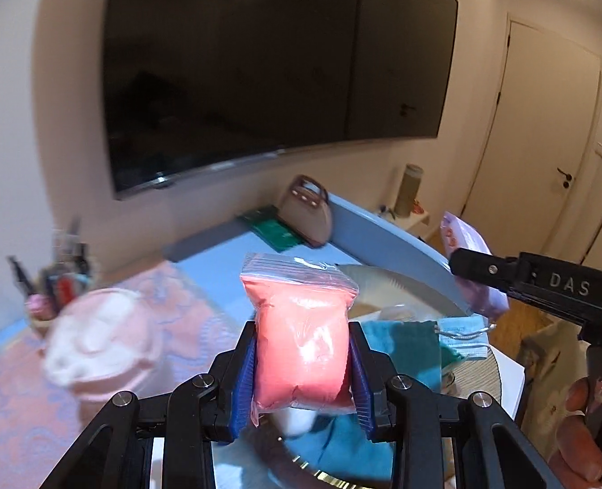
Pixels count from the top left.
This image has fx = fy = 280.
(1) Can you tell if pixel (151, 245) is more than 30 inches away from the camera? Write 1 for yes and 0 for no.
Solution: 0
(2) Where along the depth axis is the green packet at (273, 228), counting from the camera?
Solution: 19.9 inches
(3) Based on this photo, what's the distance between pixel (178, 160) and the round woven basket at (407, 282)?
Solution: 12.8 inches
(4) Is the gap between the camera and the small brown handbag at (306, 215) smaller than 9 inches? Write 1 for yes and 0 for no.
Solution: 0
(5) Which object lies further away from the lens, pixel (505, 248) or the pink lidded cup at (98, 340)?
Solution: Pixel (505, 248)
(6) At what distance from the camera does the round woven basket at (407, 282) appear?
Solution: 13.7 inches
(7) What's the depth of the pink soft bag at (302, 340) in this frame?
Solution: 3.9 inches
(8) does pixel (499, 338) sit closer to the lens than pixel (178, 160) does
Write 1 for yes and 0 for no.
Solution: 0
